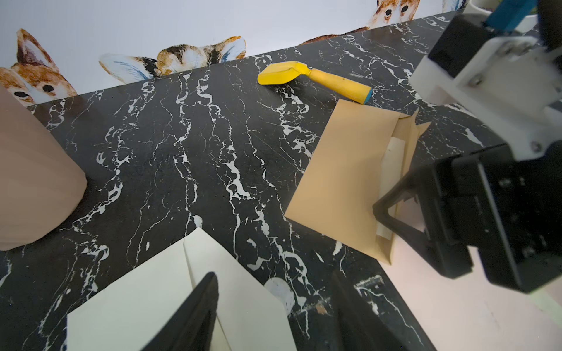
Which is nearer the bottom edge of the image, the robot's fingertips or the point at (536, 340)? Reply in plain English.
The point at (536, 340) is closer to the bottom edge than the robot's fingertips.
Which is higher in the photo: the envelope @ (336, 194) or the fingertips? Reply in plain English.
The envelope @ (336, 194) is higher in the photo.
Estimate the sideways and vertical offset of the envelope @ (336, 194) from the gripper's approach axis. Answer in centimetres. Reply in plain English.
Move the gripper 7.0 cm to the right and 3.5 cm down.
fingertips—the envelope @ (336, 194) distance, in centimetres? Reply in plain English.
It measures 14.9 cm.
